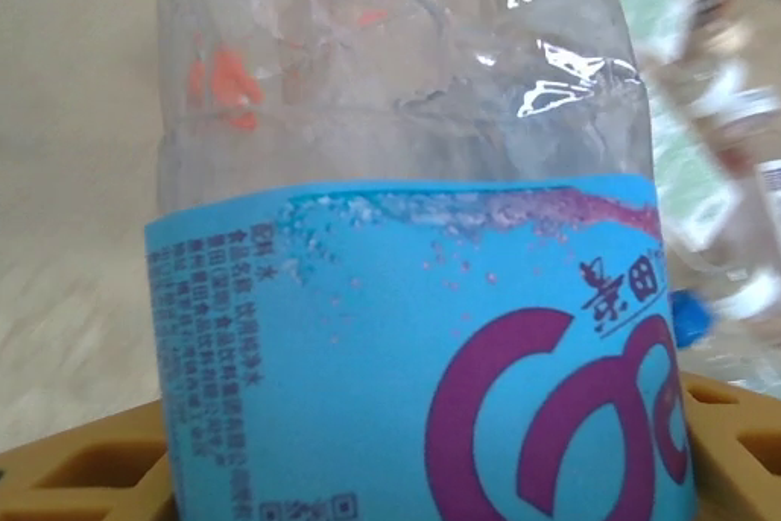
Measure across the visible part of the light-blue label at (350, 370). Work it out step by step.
True size: about 5.3 cm
Edge pixels: (162, 375), (675, 362)
Size in pixels = sqrt((675 - 162)^2 + (375 - 362)^2) = 513 px
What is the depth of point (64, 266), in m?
0.23
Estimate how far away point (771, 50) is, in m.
0.45
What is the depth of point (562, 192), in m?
0.06
